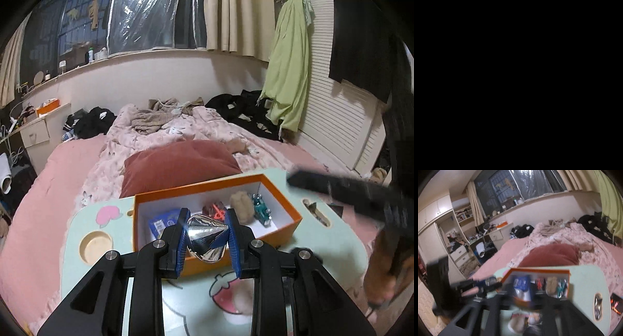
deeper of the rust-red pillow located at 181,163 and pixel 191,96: pixel 191,96
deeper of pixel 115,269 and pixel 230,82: pixel 230,82
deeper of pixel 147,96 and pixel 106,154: pixel 147,96
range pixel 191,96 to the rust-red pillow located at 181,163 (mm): 1054
